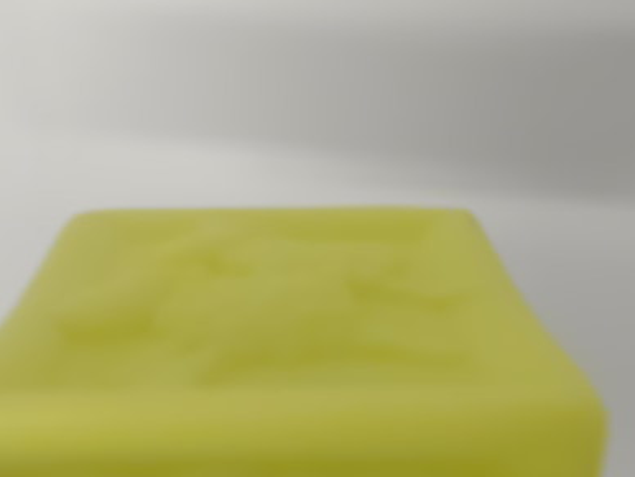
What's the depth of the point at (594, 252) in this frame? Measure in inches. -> about 12 in
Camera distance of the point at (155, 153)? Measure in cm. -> about 29 cm
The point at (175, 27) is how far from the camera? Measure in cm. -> about 28 cm
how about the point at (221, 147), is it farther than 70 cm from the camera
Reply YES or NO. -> NO
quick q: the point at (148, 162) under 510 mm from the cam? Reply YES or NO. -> YES
